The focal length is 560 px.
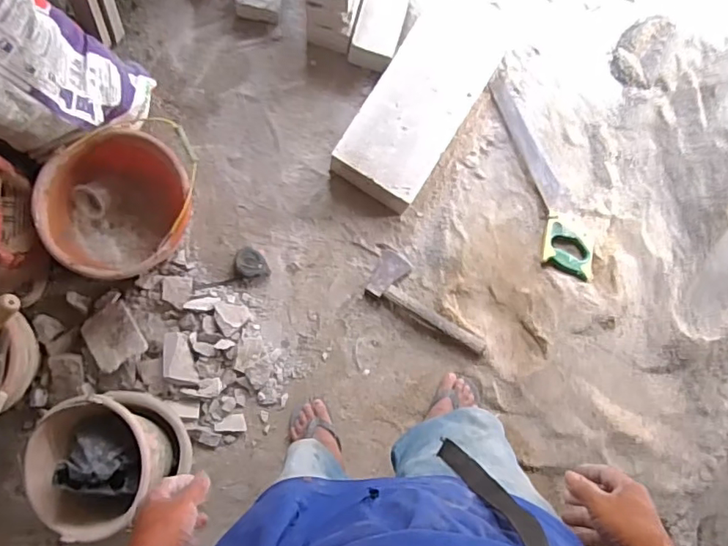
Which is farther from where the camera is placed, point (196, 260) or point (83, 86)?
point (196, 260)

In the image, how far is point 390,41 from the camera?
4.348ft

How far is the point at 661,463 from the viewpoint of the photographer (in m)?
1.202

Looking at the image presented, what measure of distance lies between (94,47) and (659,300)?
1305 mm

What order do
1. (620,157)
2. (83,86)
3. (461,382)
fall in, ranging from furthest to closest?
1. (620,157)
2. (461,382)
3. (83,86)

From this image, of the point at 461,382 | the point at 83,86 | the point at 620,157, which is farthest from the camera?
the point at 620,157

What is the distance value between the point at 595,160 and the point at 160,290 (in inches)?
42.14

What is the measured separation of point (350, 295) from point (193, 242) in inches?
14.74

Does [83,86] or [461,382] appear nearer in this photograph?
[83,86]

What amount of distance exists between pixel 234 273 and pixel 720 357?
115.5cm

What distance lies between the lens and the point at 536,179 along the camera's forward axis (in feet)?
4.436

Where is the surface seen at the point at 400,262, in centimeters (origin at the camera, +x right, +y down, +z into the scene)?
(8.5, -1.7, 131.5)

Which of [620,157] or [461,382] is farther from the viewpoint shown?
[620,157]

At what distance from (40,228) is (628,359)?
1.250 metres

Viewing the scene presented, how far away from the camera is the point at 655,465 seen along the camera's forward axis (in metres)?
1.194

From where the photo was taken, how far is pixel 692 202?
1360mm

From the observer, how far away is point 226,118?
1.323m

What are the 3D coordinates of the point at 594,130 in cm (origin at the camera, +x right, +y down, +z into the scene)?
(56.2, -33.8, 141.0)

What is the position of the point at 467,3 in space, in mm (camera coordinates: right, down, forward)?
(237, -609, 1368)

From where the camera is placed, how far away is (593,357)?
124.1 cm

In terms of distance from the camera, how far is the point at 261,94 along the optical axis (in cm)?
134.6

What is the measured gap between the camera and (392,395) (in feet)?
4.193

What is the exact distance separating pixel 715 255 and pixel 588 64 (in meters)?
0.556
